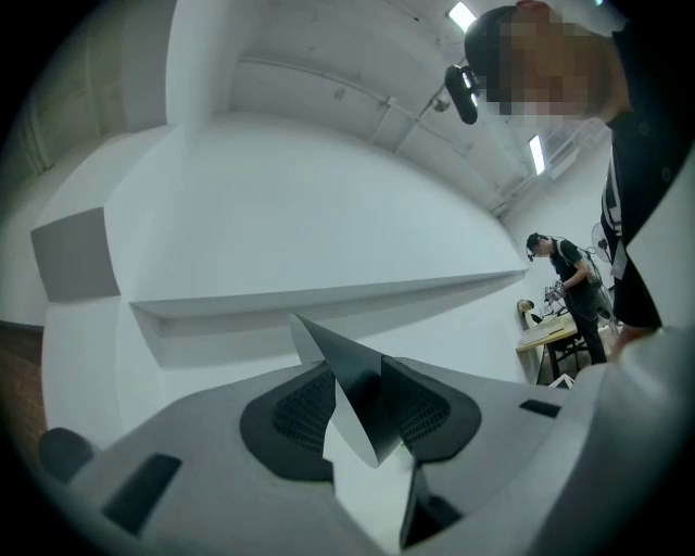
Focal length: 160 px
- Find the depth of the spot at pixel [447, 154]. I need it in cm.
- ~138 cm.
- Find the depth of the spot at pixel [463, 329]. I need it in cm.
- ~85 cm.
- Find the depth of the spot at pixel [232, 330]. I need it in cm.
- ~42 cm.
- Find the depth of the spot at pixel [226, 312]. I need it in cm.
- ~41 cm.
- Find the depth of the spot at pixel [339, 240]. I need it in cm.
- ~53 cm.
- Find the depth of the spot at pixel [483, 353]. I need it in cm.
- ~84 cm.
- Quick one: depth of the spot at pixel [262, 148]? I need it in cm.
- ~63 cm.
